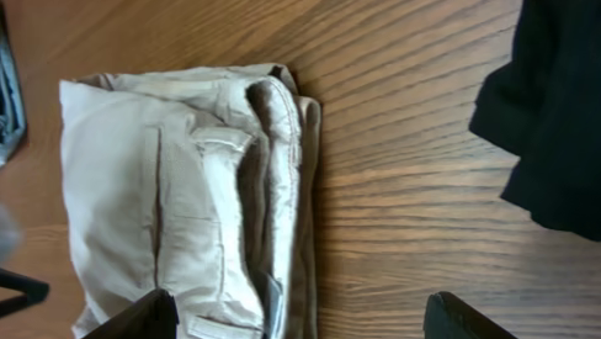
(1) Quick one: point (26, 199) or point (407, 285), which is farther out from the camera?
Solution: Of the two, point (407, 285) and point (26, 199), the farther is point (26, 199).
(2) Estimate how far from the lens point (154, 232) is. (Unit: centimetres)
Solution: The distance from the camera to point (154, 232) comes out to 29.5 cm.
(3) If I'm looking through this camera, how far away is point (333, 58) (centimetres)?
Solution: The range from the camera to point (333, 58) is 26.2 cm.
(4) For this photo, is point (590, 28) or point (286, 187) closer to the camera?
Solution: Checking point (590, 28) against point (286, 187), the one with less depth is point (590, 28).
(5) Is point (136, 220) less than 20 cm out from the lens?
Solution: No
